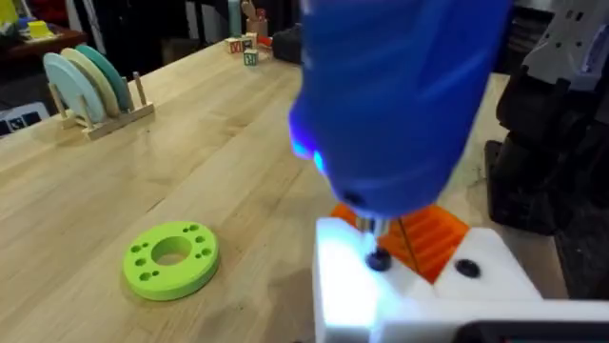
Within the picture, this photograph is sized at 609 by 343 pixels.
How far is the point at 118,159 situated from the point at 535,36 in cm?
164.4

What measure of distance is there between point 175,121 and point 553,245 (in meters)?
0.57

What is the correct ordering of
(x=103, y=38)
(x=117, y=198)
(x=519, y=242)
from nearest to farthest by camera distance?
(x=519, y=242), (x=117, y=198), (x=103, y=38)

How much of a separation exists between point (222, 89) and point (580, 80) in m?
0.59

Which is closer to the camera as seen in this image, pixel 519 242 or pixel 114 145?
pixel 519 242

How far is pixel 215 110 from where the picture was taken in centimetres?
63.9

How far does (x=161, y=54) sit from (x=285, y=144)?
7.378ft

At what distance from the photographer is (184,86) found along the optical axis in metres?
0.73

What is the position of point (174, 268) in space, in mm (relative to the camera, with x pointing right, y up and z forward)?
(-119, -87, 323)

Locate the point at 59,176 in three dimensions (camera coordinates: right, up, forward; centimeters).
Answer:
(-32.4, -0.2, 46.2)

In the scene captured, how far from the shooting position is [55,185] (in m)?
0.45

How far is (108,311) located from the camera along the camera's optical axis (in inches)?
12.08

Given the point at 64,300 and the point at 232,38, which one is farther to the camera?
the point at 232,38

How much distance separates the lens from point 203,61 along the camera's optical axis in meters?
0.86

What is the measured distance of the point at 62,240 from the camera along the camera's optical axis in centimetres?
37.2

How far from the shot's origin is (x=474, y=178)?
1.612 ft

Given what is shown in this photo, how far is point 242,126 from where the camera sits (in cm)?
59.4

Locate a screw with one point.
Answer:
[378, 259]
